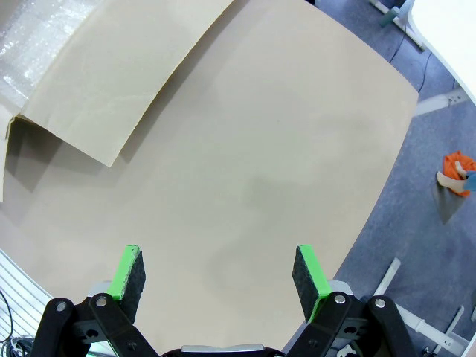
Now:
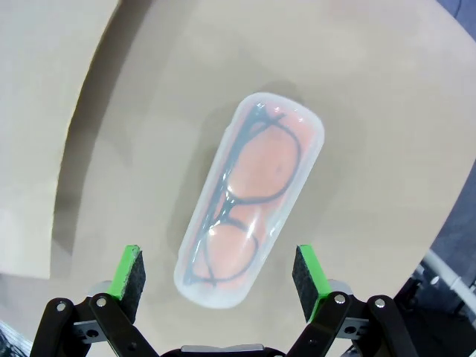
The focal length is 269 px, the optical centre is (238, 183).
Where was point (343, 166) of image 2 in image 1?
[316, 126]
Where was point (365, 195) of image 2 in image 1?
[330, 146]
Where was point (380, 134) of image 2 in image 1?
[337, 112]
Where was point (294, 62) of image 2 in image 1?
[292, 71]
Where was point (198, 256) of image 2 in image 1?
[227, 170]
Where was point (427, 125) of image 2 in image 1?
[365, 113]
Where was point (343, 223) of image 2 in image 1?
[317, 161]
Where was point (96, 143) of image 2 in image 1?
[178, 90]
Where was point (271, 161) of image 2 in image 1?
[277, 116]
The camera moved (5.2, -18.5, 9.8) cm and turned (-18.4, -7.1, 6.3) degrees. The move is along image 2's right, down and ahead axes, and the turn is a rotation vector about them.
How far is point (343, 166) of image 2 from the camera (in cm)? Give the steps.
In image 1: (316, 126)
Lens distortion: too large to triangulate
Depth ≈ 19.6 cm
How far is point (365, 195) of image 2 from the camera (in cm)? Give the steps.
In image 1: (330, 146)
Lens distortion: too large to triangulate
Depth ≈ 20.4 cm
